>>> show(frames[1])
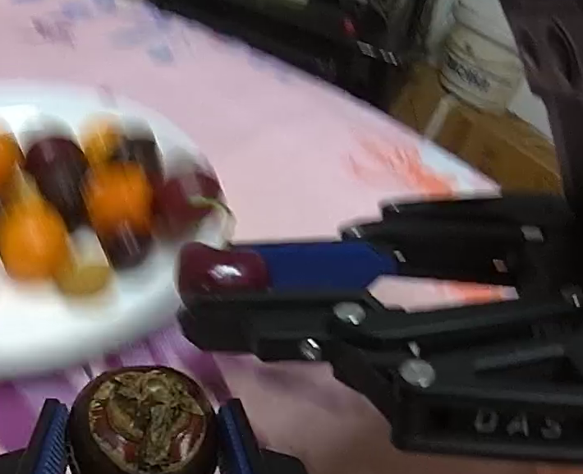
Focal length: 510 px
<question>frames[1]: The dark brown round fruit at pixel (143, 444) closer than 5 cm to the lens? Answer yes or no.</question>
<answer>No</answer>
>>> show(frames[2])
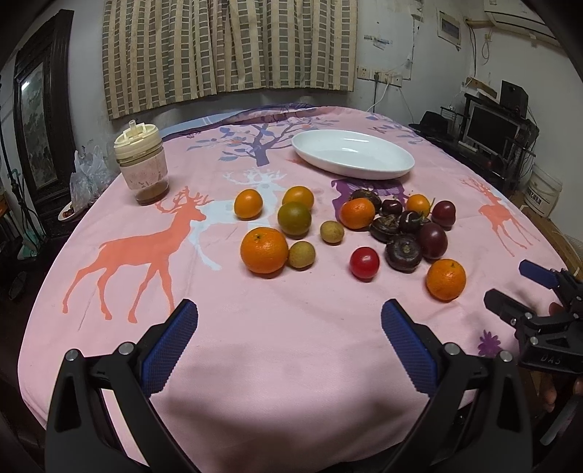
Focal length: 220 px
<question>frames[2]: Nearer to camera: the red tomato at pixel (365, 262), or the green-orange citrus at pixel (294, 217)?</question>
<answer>The nearer one is the red tomato.</answer>
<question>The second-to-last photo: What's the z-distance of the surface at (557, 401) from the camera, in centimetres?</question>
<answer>Looks like 8.3 cm.</answer>
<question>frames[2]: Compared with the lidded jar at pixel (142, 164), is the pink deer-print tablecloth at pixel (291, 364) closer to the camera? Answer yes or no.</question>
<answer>Yes</answer>
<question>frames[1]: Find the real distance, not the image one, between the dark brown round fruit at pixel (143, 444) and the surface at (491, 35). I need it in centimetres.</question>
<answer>Best guess: 139.3 cm.</answer>
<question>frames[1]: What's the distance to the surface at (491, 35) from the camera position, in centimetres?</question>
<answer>121.3 cm, roughly.</answer>
